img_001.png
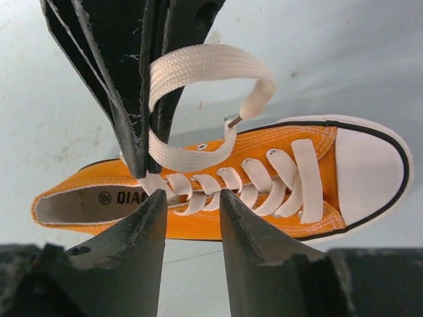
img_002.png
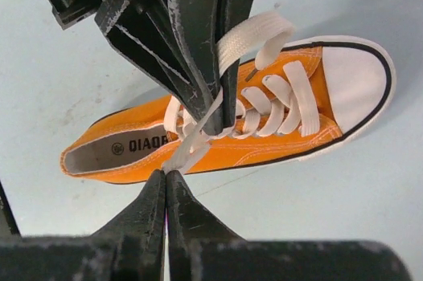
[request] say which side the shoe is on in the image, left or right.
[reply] Right.
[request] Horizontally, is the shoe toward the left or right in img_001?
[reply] Right.
